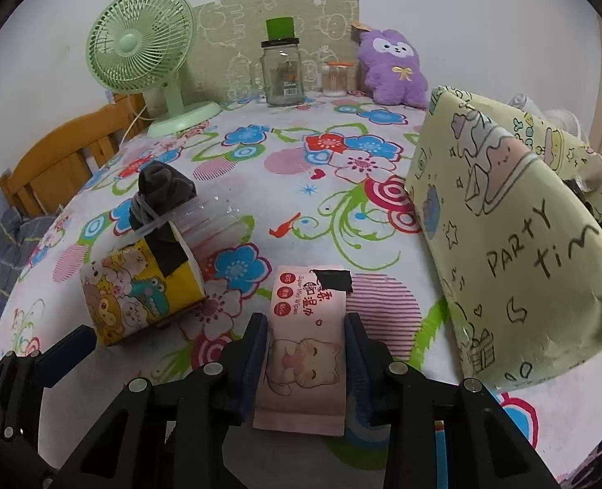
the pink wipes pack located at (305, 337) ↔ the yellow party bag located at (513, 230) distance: 0.10 metres.
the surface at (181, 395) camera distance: 0.06 metres.
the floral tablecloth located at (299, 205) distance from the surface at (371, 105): 0.36 metres.
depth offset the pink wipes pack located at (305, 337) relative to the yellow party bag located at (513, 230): 0.05 metres.
